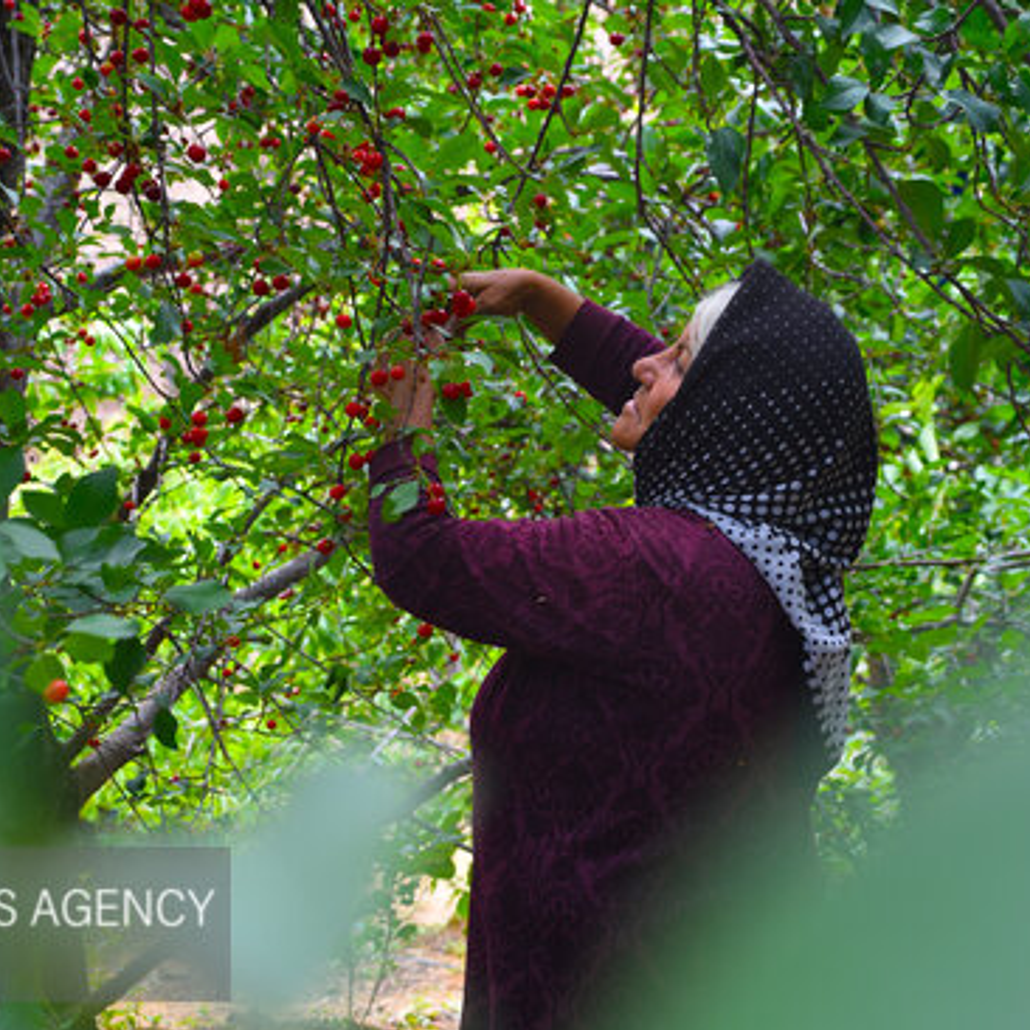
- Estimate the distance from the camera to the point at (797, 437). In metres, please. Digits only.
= 1.62
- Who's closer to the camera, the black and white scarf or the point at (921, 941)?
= point at (921, 941)
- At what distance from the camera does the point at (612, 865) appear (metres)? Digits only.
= 1.56
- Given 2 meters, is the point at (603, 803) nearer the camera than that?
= Yep.
